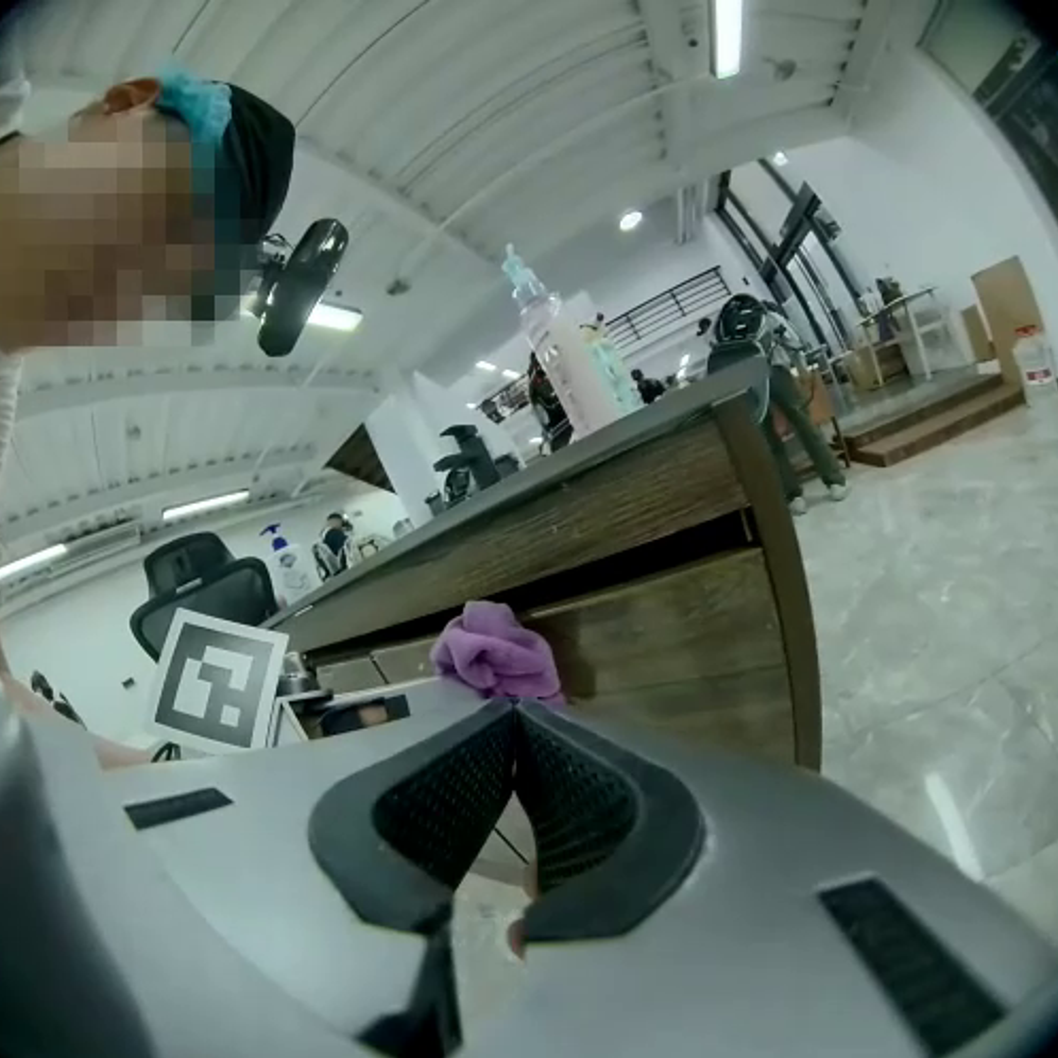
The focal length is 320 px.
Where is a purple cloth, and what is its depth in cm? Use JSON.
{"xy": [496, 651], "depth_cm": 19.1}
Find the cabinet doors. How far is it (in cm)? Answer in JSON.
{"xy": [685, 615], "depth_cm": 17.6}
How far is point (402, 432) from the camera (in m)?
3.56
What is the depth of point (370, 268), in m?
1.85
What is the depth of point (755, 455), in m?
0.13
